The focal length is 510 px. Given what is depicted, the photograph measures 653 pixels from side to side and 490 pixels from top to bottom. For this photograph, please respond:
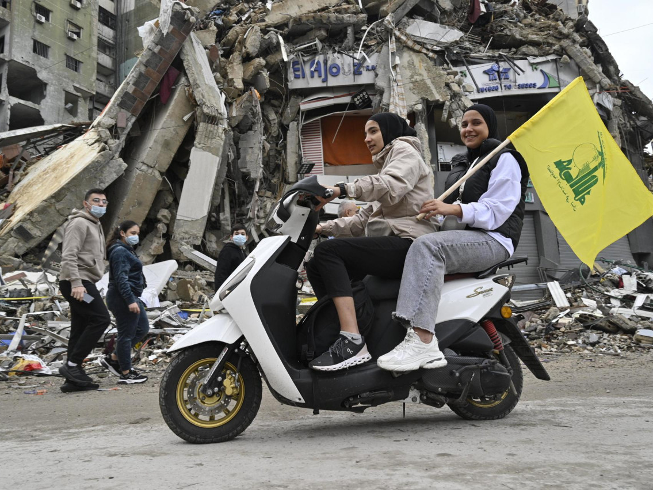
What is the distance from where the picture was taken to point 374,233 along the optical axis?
321 centimetres

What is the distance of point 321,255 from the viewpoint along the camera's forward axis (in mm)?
2840

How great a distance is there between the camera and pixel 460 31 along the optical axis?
67.5 feet

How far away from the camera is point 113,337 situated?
7.05 metres

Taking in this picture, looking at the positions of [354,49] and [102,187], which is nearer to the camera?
[102,187]

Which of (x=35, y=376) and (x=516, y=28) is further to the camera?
(x=516, y=28)

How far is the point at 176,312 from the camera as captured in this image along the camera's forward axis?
975cm

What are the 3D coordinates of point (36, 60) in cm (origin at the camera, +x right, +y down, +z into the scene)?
(-1956, -1242, 3456)

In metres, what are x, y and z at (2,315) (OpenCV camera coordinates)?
(-5.36, 1.17, 8.48)

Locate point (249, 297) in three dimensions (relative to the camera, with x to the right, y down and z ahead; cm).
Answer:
(-42, 29, 279)

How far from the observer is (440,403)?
2931mm

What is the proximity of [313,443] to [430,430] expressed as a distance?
693 millimetres

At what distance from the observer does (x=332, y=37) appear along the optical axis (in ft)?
65.2

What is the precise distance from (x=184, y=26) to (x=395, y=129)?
1186cm

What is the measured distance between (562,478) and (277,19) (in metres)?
19.1

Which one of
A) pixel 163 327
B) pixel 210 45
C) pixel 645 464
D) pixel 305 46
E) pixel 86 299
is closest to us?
pixel 645 464

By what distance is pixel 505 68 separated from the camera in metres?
19.2

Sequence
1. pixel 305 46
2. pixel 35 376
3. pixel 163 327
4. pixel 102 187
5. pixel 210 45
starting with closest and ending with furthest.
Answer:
pixel 35 376
pixel 163 327
pixel 102 187
pixel 210 45
pixel 305 46

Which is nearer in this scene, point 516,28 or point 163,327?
point 163,327

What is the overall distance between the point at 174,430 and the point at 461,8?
24005 mm

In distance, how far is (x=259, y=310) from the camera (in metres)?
2.79

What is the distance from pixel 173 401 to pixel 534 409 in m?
2.40

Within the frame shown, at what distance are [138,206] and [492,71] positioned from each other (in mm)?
13687
